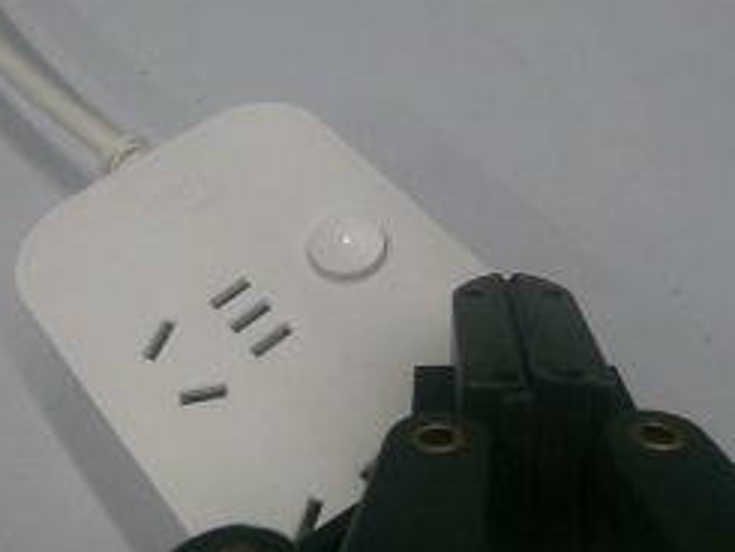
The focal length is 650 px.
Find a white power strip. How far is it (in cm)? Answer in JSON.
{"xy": [238, 280], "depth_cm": 11.9}
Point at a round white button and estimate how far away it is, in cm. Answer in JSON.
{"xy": [349, 238], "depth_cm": 12.2}
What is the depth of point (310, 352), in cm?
11.2
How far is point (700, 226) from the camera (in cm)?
16.8
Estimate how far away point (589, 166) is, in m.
0.18
